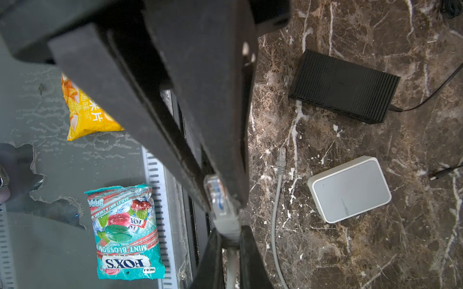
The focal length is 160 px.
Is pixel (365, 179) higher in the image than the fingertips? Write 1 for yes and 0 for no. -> 1.
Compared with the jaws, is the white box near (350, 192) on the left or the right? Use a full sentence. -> Compared with the jaws, the white box near (350, 192) is off to the right.
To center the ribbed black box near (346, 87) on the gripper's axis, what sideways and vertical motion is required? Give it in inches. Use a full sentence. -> Aligning the claw with the ribbed black box near (346, 87) in the end effector's frame takes 6.9 inches right and 1.9 inches up.
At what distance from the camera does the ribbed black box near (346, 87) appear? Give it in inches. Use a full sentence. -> In this image, the depth of the ribbed black box near (346, 87) is roughly 9.6 inches.
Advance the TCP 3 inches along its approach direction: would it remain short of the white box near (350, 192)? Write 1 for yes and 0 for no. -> 1
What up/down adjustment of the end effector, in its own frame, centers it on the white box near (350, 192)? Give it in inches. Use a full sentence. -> The TCP, moving up or down in the gripper frame to center on the white box near (350, 192), needs to go 3.5 inches down.
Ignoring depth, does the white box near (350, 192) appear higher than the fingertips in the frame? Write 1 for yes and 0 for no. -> 1.
